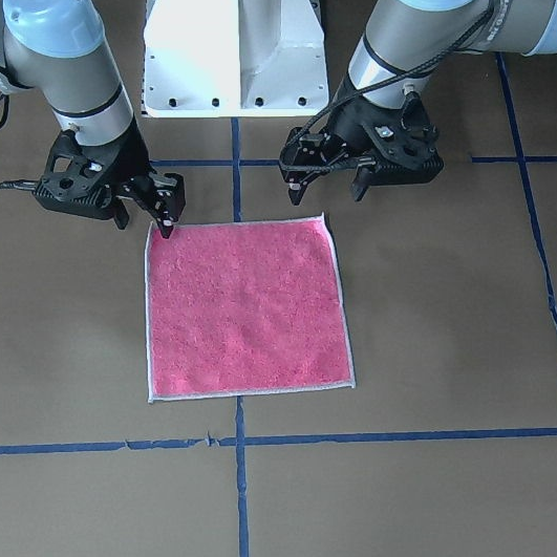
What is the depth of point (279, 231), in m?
0.947
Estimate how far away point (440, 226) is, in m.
0.969
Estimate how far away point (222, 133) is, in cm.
101.2
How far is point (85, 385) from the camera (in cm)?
85.3
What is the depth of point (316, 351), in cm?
88.1
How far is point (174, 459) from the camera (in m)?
0.826
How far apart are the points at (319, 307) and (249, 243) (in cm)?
12.5
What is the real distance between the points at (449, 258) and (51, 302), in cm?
51.3
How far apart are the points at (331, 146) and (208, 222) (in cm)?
24.9
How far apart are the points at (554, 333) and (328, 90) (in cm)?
46.6
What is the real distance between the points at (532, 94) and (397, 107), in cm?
48.3
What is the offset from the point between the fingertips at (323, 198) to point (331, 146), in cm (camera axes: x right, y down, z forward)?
0.4, -3.4, -9.8
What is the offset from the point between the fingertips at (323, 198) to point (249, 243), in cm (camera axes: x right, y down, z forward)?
-9.3, 4.2, 7.5
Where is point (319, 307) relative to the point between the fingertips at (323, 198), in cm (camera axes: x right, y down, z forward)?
-0.3, 12.6, 5.2
